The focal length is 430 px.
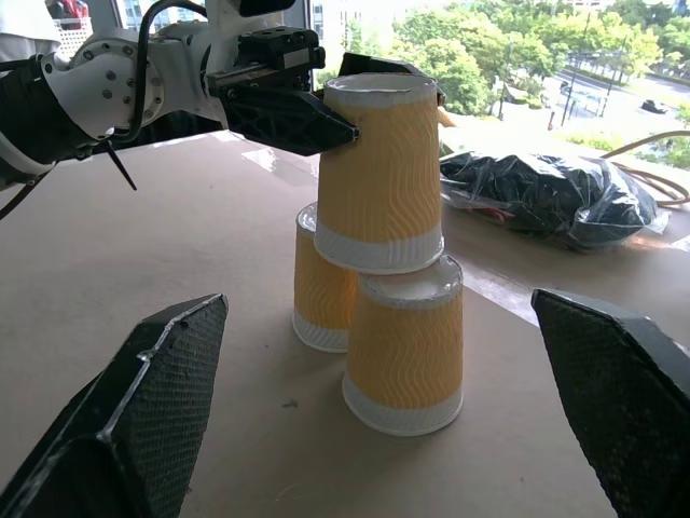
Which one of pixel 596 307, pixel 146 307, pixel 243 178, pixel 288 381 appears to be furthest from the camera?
pixel 243 178

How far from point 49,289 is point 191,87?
22.2cm

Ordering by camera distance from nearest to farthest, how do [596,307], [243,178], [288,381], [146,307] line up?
[596,307] < [288,381] < [146,307] < [243,178]

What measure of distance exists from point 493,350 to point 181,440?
0.240m

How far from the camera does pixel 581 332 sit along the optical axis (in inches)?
3.17

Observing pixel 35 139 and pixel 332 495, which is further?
pixel 35 139

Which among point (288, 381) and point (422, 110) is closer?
point (422, 110)

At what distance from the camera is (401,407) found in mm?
223

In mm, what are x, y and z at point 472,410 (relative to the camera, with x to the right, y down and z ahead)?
(75, 86, 239)

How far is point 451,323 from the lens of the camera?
0.215m

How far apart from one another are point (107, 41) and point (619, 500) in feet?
1.047

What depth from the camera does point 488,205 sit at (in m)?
0.408

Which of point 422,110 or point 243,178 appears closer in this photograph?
point 422,110

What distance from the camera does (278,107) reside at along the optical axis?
0.669 feet

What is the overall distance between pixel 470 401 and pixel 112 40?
30.6cm

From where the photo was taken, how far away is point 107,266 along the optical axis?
1.284ft

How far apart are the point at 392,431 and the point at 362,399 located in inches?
0.89

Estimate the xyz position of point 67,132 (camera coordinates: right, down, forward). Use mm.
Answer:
(-175, -81, 272)

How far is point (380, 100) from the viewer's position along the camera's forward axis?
0.185 m

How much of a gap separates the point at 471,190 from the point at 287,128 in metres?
0.267

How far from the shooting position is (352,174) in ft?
0.659

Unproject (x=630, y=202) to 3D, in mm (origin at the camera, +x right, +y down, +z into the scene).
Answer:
(252, -48, 365)

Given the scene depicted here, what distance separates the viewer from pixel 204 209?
0.482 meters
